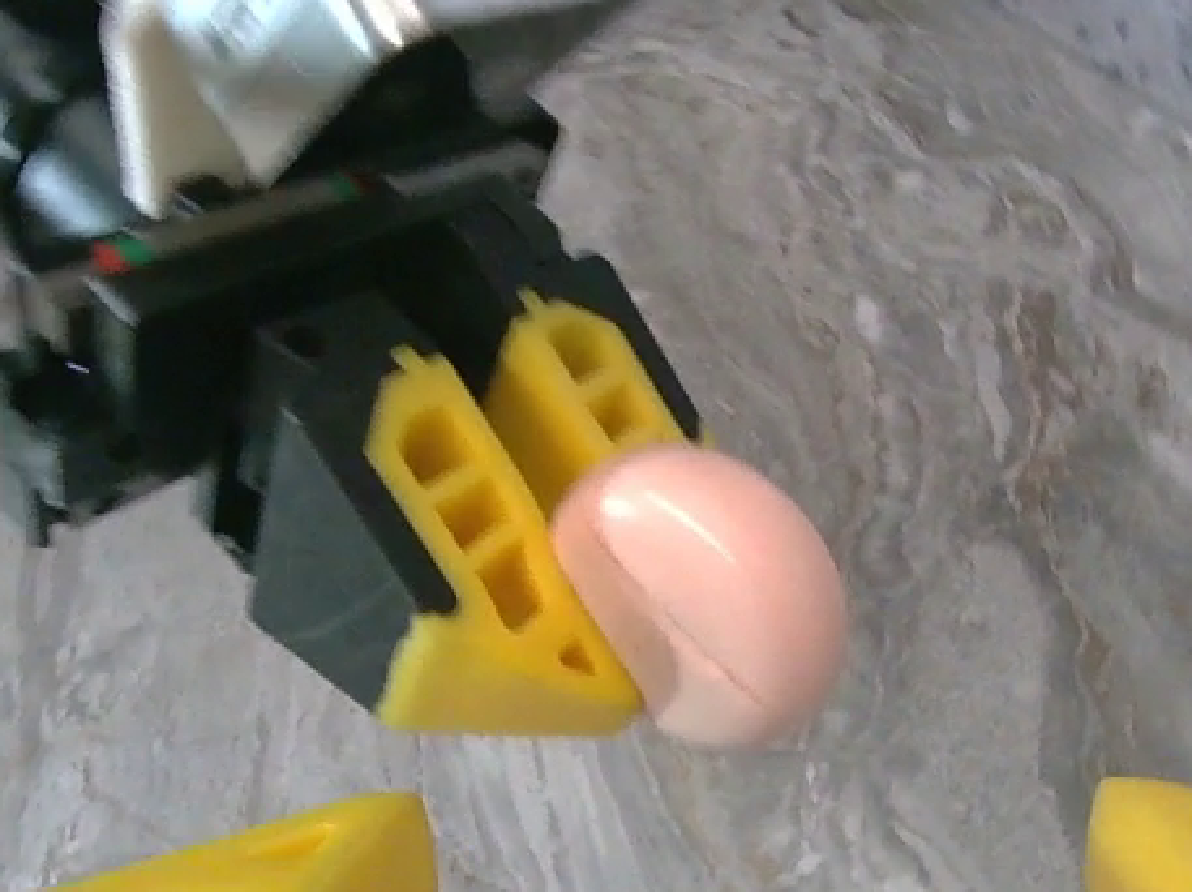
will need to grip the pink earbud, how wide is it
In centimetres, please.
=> Roughly 3.5 centimeters
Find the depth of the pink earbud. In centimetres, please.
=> Roughly 14.1 centimeters
